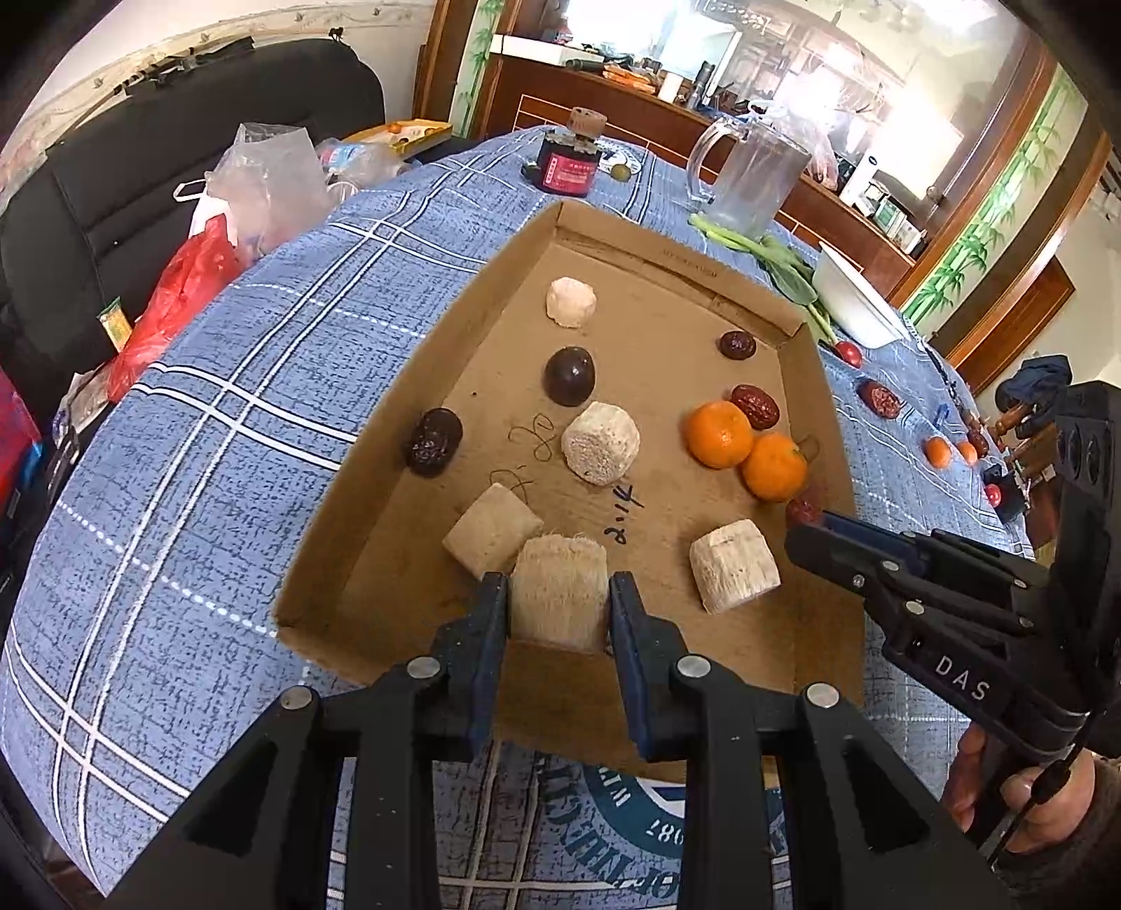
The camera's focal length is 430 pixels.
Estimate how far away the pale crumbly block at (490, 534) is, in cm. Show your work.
True size ≈ 2.7 cm
Edge pixels: (462, 564), (521, 501)
Apparent size = √((521 − 462)² + (564 − 501)²) = 86 px
Depth = focal length × true size ÷ apparent size = 430 × 2.7 ÷ 86 = 13.5 cm
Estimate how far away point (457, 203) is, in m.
0.271
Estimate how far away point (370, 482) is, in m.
0.137
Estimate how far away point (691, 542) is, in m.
0.179
